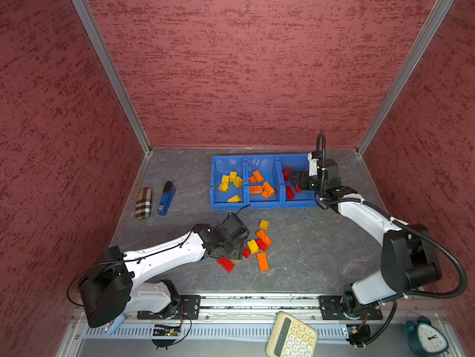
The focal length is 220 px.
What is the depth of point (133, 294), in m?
0.501
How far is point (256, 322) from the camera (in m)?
0.742
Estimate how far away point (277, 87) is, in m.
0.977
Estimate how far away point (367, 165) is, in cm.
122.9
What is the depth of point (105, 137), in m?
0.913
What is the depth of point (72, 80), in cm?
73.0
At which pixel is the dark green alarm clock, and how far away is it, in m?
(425, 338), 0.672 m
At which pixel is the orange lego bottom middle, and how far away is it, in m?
(262, 259), 0.857 m
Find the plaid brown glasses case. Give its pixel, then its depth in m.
(144, 197), 1.001 m
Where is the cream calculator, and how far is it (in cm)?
(290, 336), 69.2 cm
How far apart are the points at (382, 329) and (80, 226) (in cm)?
105.1
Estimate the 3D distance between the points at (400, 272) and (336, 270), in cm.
42.7
